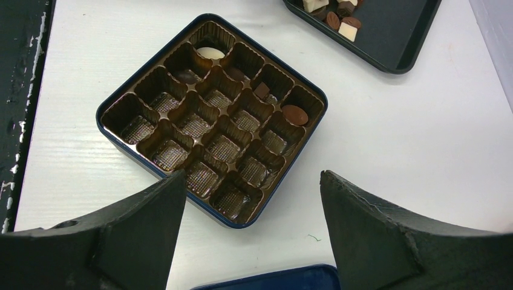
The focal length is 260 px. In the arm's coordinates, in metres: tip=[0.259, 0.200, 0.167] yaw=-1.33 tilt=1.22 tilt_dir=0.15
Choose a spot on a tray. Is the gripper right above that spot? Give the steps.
Tray: pixel (230, 122)
Where the gripper would land: (222, 203)
Gap right in the image ~ 0.002 m
Gap up in the image ~ 0.083 m
Image right, in the arm's axes = (cos(yaw), sin(yaw)) = (cos(-1.33), sin(-1.33)) = (0.238, -0.971)
Image up, in the arm's axes = (-sin(yaw), cos(yaw)) = (0.971, 0.238)
Move = gap right * image right + gap up * image up = 0.002 * (0.238, -0.971) + 0.083 * (0.971, 0.238) = (0.081, 0.018) m
New position = tip + move = (0.259, 0.200) + (0.081, 0.018) = (0.340, 0.218) m
Distance to move = sqrt(0.081**2 + 0.018**2) = 0.083 m
Lined up (within 0.02 m)? 0.083 >= 0.02, so no
